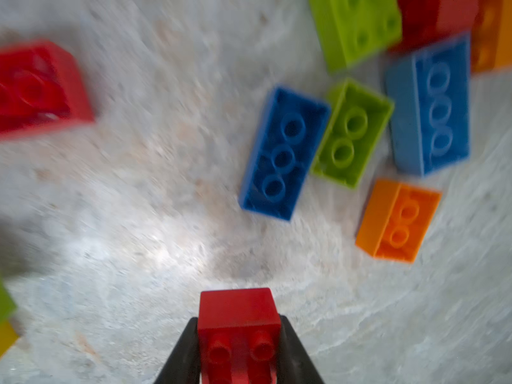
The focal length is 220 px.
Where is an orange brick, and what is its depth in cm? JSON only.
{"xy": [403, 205], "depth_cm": 13.8}
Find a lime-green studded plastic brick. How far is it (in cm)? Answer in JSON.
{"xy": [358, 101], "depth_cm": 12.1}
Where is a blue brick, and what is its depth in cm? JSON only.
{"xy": [294, 117], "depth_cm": 11.8}
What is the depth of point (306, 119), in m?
0.12
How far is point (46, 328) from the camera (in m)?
0.16
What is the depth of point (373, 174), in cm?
15.4
